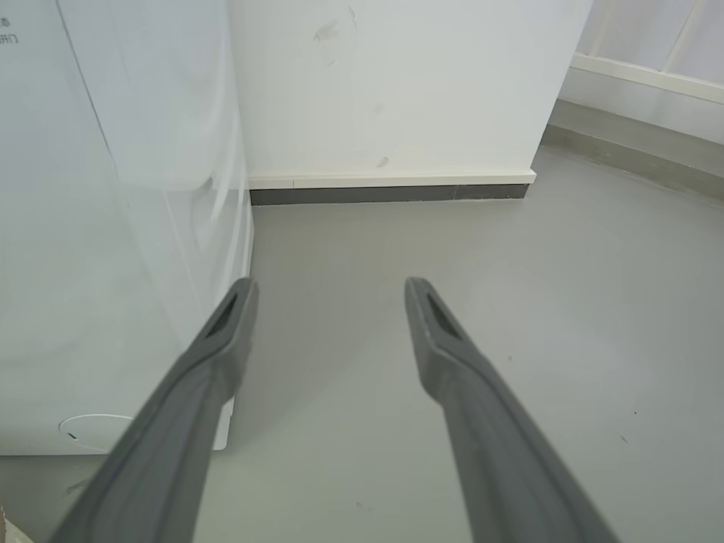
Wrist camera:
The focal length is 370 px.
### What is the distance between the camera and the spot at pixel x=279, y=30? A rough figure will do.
66 cm.

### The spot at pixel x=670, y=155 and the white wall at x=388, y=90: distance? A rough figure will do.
93 cm.

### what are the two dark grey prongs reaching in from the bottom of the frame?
Those are the gripper's fingers.

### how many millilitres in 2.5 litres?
2.5 litres is 2500 millilitres.

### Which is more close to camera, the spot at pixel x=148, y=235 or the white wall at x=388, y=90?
The spot at pixel x=148, y=235.

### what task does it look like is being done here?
It's not clear from this frame, since the open gripper is just pointed at a bare stretch of floor beside a white appliance.

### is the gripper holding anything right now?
No, there's nothing between the fingers.

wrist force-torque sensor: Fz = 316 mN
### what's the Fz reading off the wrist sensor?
Fz is reading 316 mN.

